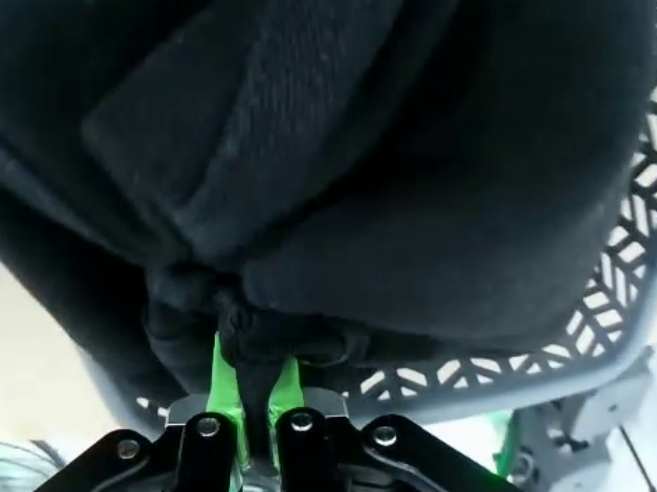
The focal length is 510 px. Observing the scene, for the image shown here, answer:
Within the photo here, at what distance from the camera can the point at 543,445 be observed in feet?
5.757

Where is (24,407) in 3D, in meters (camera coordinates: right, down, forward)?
(-0.249, 0.137, 0.354)

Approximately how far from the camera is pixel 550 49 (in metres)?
0.102

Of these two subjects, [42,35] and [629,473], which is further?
[629,473]

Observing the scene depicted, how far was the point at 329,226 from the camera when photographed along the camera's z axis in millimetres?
107

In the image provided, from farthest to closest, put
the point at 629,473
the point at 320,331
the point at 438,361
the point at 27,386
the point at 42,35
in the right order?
the point at 629,473 → the point at 27,386 → the point at 438,361 → the point at 320,331 → the point at 42,35

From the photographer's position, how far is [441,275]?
0.369ft

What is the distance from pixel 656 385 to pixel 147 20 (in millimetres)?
2032

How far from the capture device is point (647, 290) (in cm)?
18.1

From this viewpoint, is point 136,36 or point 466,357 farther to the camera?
point 466,357

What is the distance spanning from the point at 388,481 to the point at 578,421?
1515 millimetres

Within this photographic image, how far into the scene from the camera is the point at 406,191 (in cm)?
10.8

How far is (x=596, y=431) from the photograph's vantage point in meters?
1.398

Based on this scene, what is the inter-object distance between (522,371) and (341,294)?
124 millimetres

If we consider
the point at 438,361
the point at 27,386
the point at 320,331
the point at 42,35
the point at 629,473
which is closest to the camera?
the point at 42,35

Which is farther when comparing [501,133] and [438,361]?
[438,361]

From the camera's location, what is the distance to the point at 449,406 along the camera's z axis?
0.620 feet

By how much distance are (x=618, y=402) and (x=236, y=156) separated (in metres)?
1.605

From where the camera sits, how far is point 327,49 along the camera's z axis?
0.088 metres

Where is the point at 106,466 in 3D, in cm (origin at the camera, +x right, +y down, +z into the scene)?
(-4.5, 4.6, 9.1)

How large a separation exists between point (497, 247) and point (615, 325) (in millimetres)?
131

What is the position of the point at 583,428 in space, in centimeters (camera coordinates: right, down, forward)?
(79.8, 56.0, 136.8)
